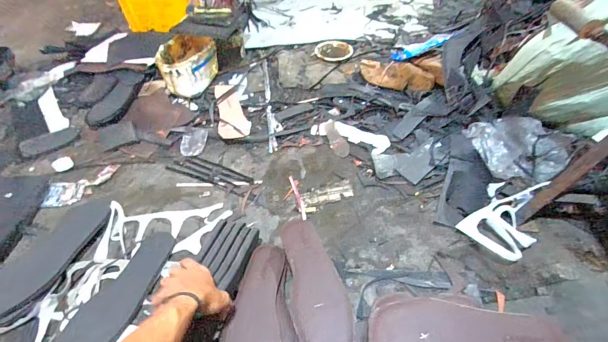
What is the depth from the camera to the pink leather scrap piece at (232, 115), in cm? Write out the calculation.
Opposite edges: (230, 85), (235, 138)
Real size across the line of sight ~ 17.1 cm
Size in pixels = sqrt((235 - 230)**2 + (138 - 85)**2) = 53 px
Focal length ~ 310 px
Depth = focal length * real size / size in pixels = 310 * 17.1 / 53 = 100.0 cm
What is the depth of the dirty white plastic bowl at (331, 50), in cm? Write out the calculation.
Opposite edges: (314, 51), (353, 51)
Real size across the line of sight ~ 15.0 cm
Size in pixels = 353 - 314 = 39 px
Depth = focal length * real size / size in pixels = 310 * 15.0 / 39 = 119.2 cm
